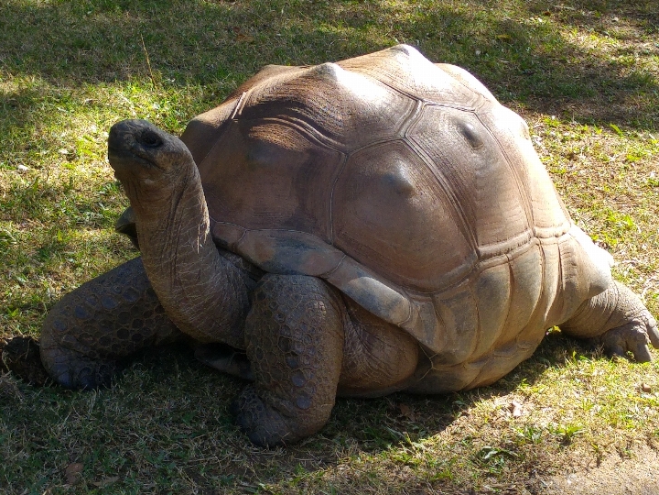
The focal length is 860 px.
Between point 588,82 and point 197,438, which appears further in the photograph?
point 588,82

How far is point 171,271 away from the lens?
334cm

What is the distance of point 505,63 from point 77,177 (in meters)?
4.01

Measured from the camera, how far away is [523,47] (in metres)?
7.96

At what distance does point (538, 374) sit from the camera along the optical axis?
4324 mm

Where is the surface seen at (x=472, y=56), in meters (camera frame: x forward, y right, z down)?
(7.58, 1.26, -1.68)

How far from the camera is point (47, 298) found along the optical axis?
4.34 m

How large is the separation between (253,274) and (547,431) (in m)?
1.50

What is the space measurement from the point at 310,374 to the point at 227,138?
108 cm

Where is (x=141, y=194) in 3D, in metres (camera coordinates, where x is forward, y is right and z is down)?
(3.12, -0.67, -0.19)

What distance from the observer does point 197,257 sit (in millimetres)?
3329

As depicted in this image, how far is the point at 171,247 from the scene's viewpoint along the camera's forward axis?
328cm

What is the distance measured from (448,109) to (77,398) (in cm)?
205

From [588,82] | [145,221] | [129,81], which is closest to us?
[145,221]

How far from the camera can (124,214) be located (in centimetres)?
373

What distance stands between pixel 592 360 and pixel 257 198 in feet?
6.89

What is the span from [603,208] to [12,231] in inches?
147

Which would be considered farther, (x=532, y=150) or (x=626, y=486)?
(x=532, y=150)

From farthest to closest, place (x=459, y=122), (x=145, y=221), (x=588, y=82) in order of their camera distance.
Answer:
1. (x=588, y=82)
2. (x=459, y=122)
3. (x=145, y=221)

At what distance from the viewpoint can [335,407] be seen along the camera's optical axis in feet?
12.8

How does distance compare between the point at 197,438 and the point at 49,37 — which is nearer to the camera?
the point at 197,438

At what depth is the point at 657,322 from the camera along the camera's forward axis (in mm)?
4842

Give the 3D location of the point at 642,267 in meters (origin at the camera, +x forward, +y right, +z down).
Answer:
(5.28, 1.94, 0.12)
